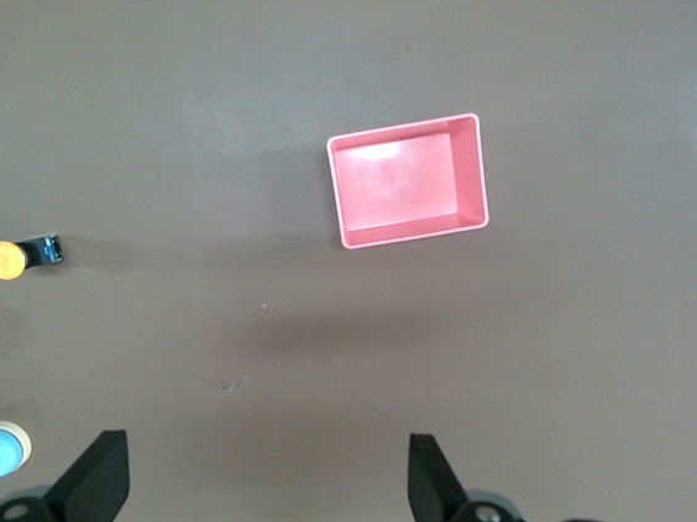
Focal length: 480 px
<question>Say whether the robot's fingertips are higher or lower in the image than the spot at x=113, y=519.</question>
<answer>higher</answer>
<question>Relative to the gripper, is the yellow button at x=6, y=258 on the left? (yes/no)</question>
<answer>yes</answer>
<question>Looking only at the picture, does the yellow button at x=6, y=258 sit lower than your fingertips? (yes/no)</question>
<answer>no</answer>
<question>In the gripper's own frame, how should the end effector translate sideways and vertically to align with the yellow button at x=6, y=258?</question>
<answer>left: 0.280 m / up: 0.038 m</answer>
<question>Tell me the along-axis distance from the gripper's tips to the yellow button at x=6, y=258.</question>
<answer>0.313 m</answer>
